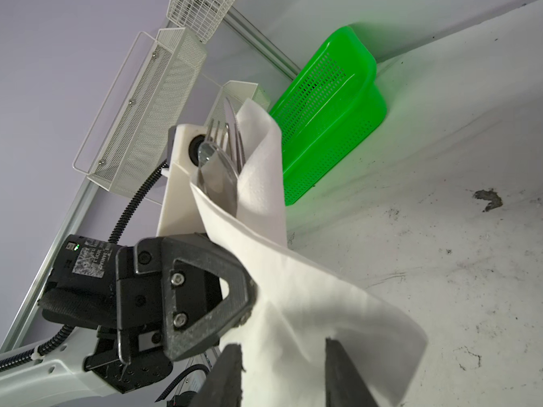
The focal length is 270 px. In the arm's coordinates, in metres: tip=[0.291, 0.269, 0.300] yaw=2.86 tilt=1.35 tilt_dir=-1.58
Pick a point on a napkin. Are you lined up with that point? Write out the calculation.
Napkin: pixel (315, 301)
Going straight down, the gripper lands at: (296, 360)
Error right in the image ≈ 0.019 m
Error up in the image ≈ 0.012 m
Image right, in the arm's axes = (cos(yaw), sin(yaw)) = (cos(2.86), sin(2.86)) = (-0.961, 0.278)
Image up, in the arm's axes = (-sin(yaw), cos(yaw)) = (-0.278, -0.961)
Move = error right × image right + error up × image up = 0.019 × (-0.961, 0.278) + 0.012 × (-0.278, -0.961) = (-0.022, -0.006) m
Goal = tip + move = (0.291, 0.269) + (-0.022, -0.006) = (0.269, 0.263) m
Length of the move = √((-0.022)² + (-0.006)²) = 0.023 m
Lined up (within 0.02 m)? 0.023 ≥ 0.02, so no
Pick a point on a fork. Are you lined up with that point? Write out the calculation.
Fork: pixel (225, 141)
Going straight down, the gripper lands at: (296, 360)
Error right in the image ≈ -0.007 m
Error up in the image ≈ 0.098 m
Image right, in the arm's axes = (cos(yaw), sin(yaw)) = (cos(2.86), sin(2.86)) = (-0.961, 0.278)
Image up, in the arm's axes = (-sin(yaw), cos(yaw)) = (-0.278, -0.961)
Move = error right × image right + error up × image up = -0.007 × (-0.961, 0.278) + 0.098 × (-0.278, -0.961) = (-0.021, -0.096) m
Goal = tip + move = (0.291, 0.269) + (-0.021, -0.096) = (0.270, 0.173) m
Length of the move = √((-0.021)² + (-0.096)²) = 0.098 m
Lined up (within 0.02 m)? 0.098 ≥ 0.02, so no
